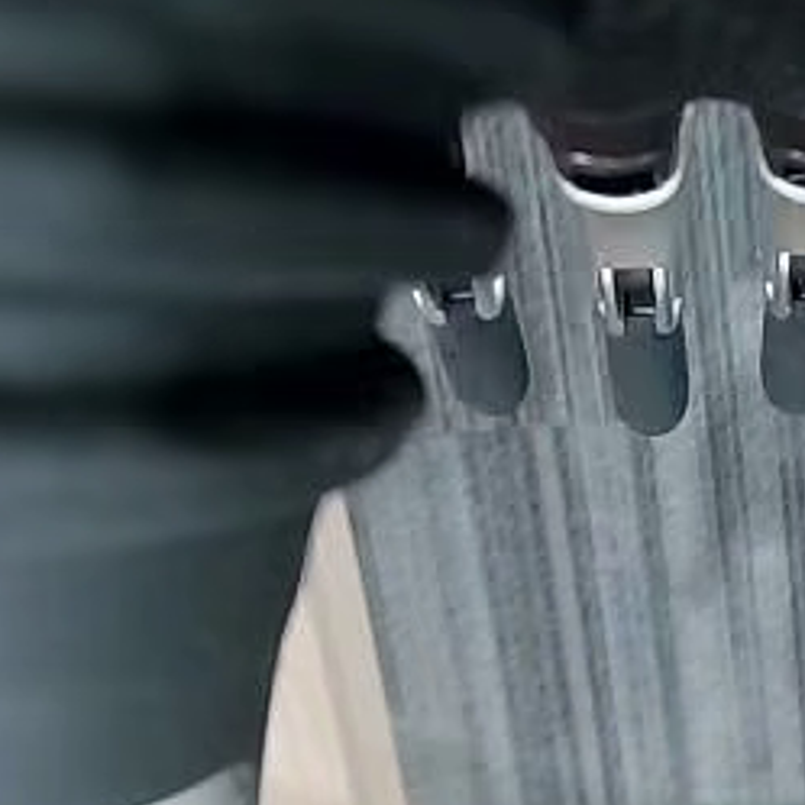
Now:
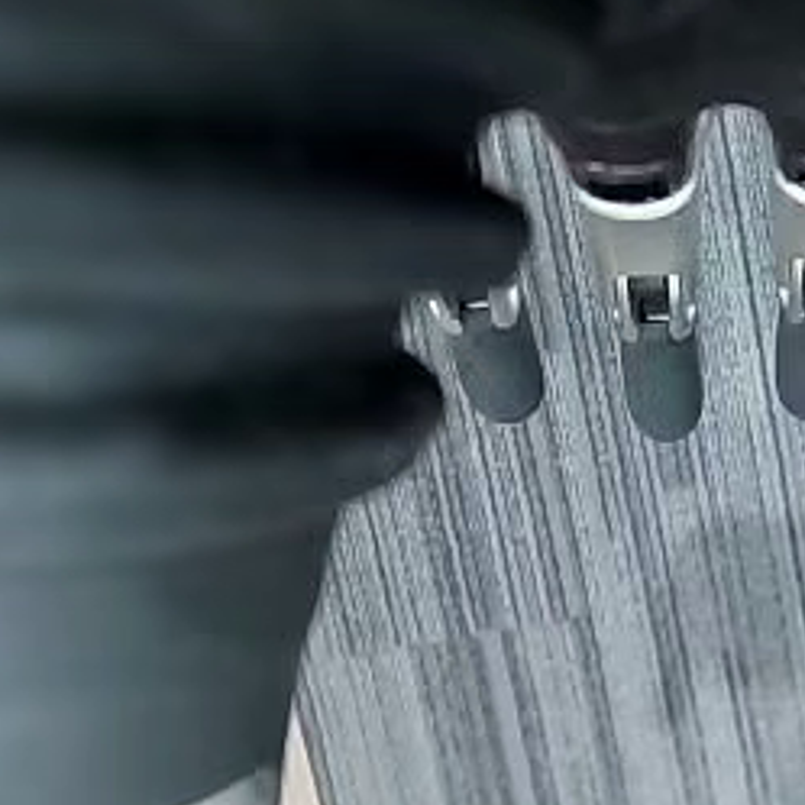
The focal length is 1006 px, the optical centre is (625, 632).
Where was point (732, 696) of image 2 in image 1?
[785, 514]
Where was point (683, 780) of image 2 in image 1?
[728, 599]
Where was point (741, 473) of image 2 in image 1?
out of view
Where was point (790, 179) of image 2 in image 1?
on the gripper
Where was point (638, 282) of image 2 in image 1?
on the gripper
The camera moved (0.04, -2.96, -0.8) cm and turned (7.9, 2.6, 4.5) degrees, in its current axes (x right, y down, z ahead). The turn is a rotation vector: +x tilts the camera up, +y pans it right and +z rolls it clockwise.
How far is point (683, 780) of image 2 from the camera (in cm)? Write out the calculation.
In image 1: (728, 599)
Lens distortion: small
Without the rotation = (728, 599) rotated by (-7.9, -2.6, -4.5) degrees = (685, 732)
Parallax in y = 732 − 780 = -48 px
Pixels from centre = 732 − 632 = 100 px
Depth = (focal length × move down − pixels from centre × move ahead) ÷ parallax = (1006 × (-2.96) − 100 × (-0.8)) ÷ (-48) = (-2977.76 − (-80)) ÷ (-48) = -2897.76 ÷ (-48) = 60.4 cm
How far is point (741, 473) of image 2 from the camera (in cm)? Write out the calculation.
In image 1: out of view, so can't triangulate
Depth ≈ 58.1 cm
